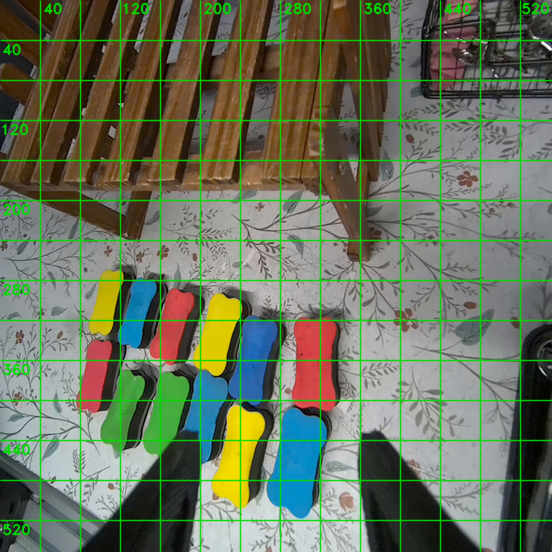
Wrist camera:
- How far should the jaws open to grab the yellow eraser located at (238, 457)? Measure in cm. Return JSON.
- {"result_cm": 3.7}
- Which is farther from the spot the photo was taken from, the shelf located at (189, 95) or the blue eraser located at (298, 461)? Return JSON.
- {"result": "blue eraser"}
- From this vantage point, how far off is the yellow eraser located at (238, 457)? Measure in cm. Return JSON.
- {"result_cm": 26.9}
